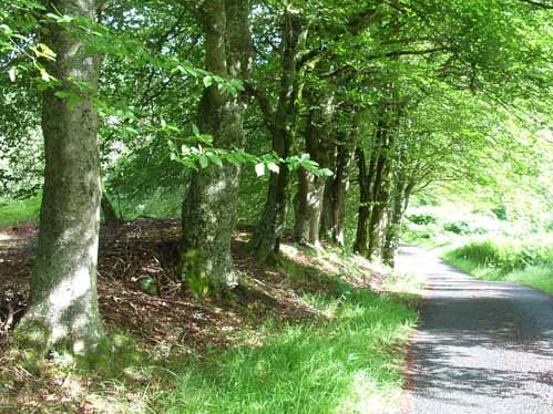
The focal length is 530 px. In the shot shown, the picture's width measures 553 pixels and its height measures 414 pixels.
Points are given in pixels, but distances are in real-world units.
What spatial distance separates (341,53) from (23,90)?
17.4 ft

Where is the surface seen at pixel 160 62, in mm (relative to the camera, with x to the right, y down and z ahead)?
(-818, -1019, 3757)

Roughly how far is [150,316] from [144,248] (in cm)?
183

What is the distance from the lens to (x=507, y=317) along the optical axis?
1048 cm

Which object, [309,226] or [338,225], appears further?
[338,225]

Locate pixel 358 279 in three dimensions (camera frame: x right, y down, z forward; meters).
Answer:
(2.14, 1.89, 13.76)

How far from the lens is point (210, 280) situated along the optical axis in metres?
7.56

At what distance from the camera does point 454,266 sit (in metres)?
32.8

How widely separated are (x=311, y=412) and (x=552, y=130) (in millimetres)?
11078

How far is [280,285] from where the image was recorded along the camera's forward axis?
9.53 meters

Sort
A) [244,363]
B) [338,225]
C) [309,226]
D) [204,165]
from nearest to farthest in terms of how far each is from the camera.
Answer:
[204,165] → [244,363] → [309,226] → [338,225]

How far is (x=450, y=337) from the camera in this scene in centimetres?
871

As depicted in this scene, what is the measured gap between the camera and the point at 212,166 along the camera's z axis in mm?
7319

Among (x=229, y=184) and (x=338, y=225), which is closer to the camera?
(x=229, y=184)

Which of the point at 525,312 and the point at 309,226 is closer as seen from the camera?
the point at 525,312

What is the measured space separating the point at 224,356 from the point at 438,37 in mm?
6838

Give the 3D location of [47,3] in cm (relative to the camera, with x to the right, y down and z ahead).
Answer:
(-200, -178, 469)

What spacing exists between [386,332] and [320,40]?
6222 mm

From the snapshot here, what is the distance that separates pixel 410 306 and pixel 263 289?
192 inches

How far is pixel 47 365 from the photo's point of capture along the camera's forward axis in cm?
464

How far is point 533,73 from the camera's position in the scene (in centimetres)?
924

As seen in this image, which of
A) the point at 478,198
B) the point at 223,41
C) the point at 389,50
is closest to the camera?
the point at 223,41

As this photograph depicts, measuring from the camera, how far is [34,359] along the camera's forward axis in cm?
466
